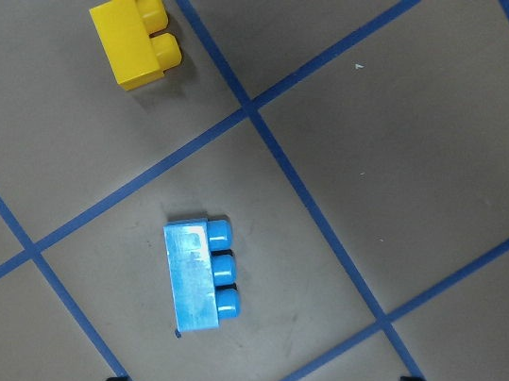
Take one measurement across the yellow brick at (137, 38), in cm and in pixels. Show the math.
True span ≈ 5.9 cm
Edge pixels: (104, 51), (167, 27)
Apparent span = √((167 − 104)² + (51 − 27)²) = 67 px
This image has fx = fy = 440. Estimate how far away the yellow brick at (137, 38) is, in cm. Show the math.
Distance = focal length × true span ÷ apparent span = 440 × 5.9 ÷ 67 = 38.7 cm
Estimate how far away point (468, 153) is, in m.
0.40
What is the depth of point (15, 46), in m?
0.38
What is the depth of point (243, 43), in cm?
38.3
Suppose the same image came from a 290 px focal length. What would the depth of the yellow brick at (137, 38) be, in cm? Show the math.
Distance = focal length × true span ÷ apparent span = 290 × 5.9 ÷ 67 = 25.5 cm
